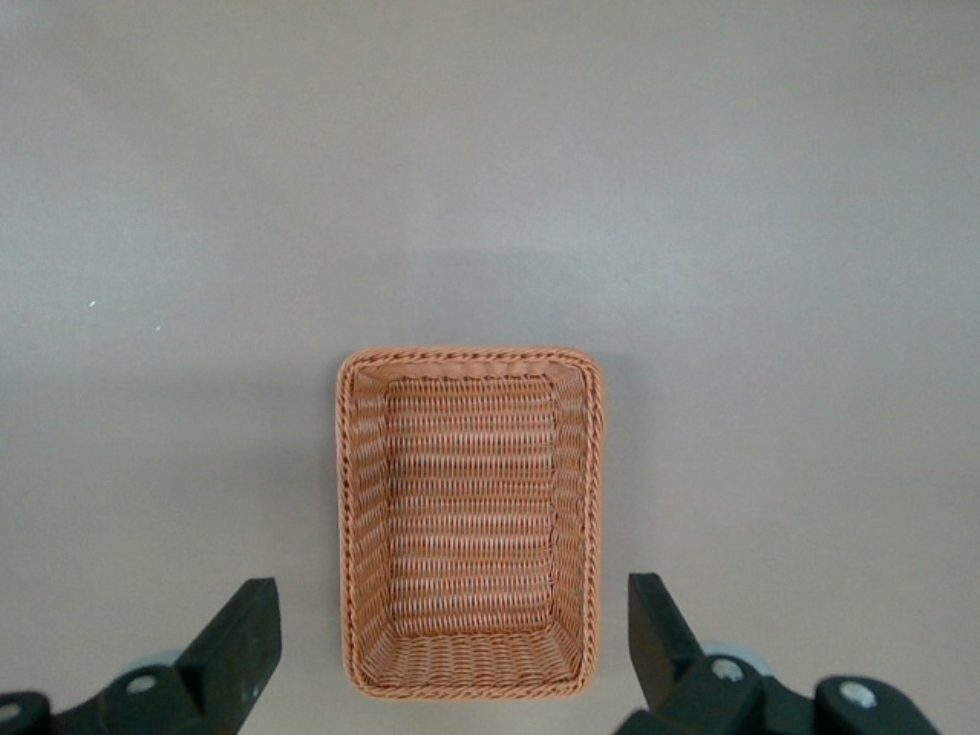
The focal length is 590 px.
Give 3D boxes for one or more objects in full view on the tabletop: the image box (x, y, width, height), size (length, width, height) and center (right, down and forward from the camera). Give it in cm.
1. brown wicker basket: [337, 348, 266, 350], [33.0, 23.9, 5.8], [-1.8, 14.7, 57.7] cm

